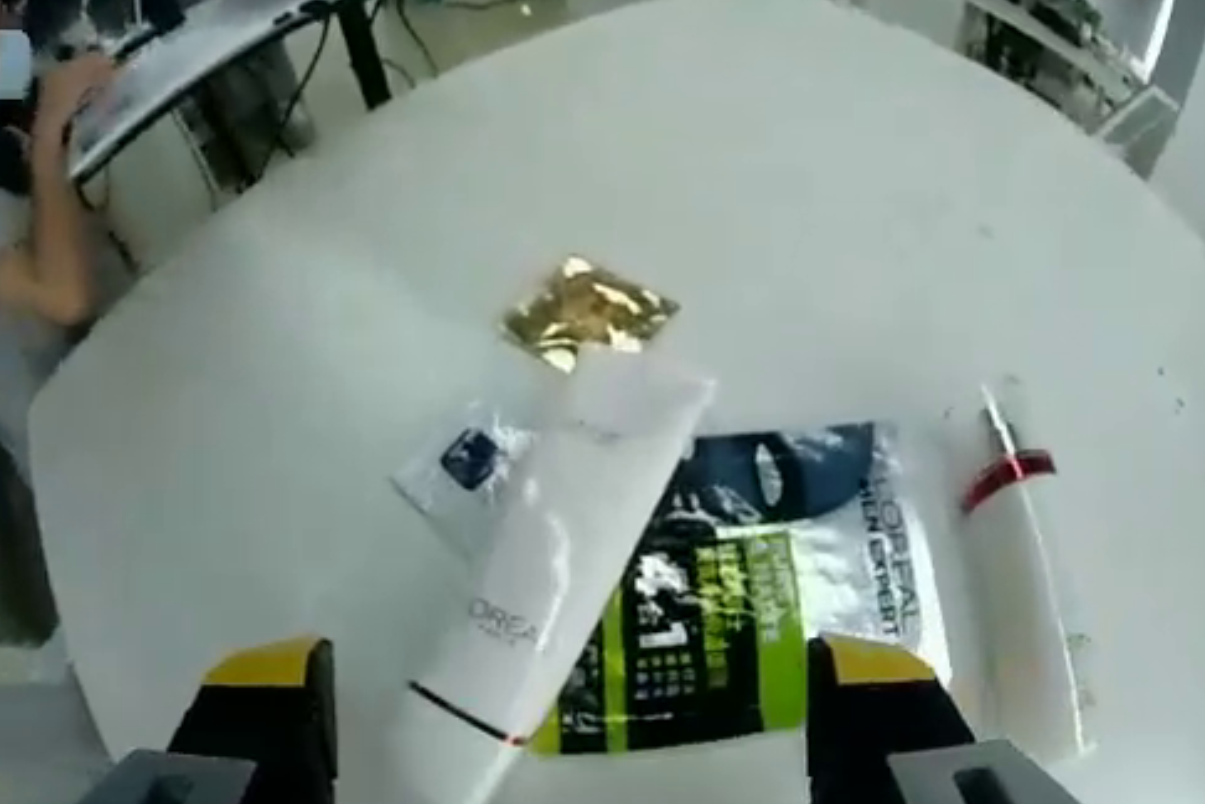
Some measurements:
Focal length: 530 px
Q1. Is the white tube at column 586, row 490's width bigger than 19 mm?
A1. yes

